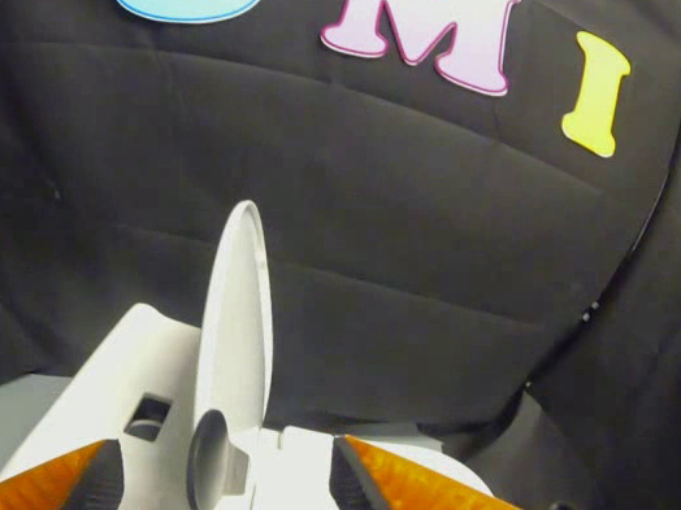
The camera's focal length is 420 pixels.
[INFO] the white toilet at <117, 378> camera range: 41.1 centimetres
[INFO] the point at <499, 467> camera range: 122.0 centimetres
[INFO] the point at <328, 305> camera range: 96.2 centimetres
